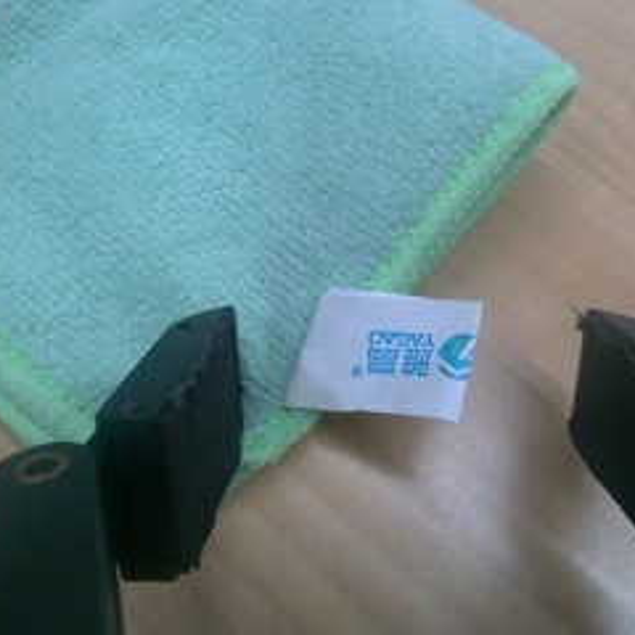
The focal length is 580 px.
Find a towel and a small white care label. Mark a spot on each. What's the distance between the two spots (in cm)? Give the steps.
Towel: pixel (183, 157), depth ~ 10.9 cm
Small white care label: pixel (384, 363), depth ~ 8.9 cm
Gap across the image ~ 5.3 cm
Depth gap = 10.9 - 8.9 = 2.0 cm
Total distance = sqrt(gap across the image**2 + depth gap**2) = sqrt(5.3**2 + 2.0**2) = 5.7 cm
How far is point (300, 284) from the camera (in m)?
0.097
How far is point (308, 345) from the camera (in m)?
0.091
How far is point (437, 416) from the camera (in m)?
0.103
